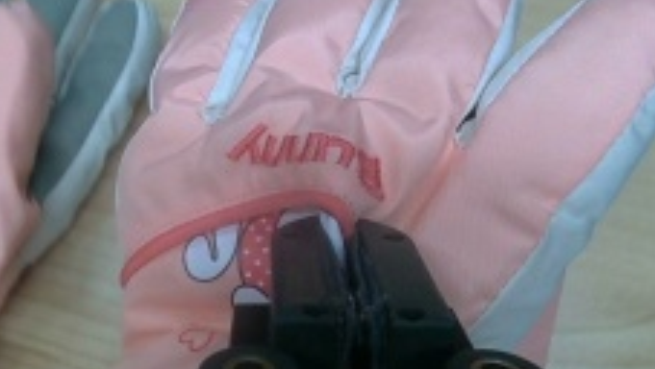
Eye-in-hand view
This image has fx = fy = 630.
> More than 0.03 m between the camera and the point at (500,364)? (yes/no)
Yes.
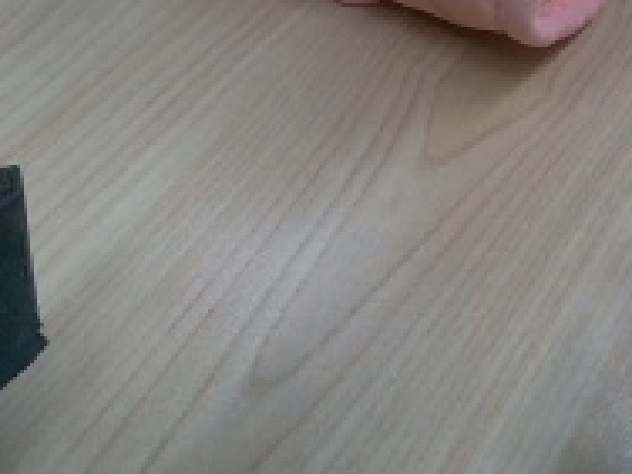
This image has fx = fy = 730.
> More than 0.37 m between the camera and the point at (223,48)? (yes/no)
No.
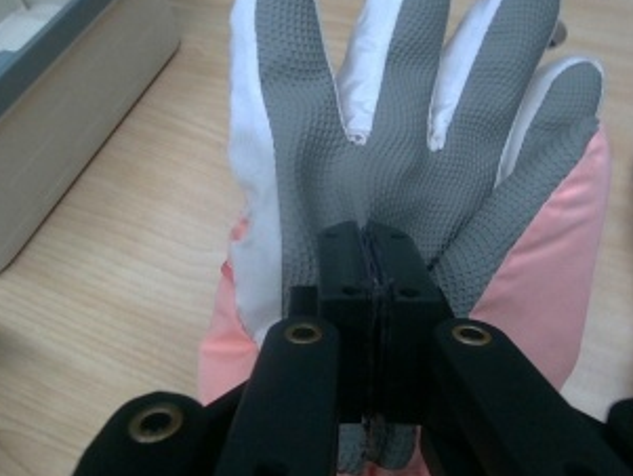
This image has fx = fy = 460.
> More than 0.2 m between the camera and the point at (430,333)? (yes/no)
No.
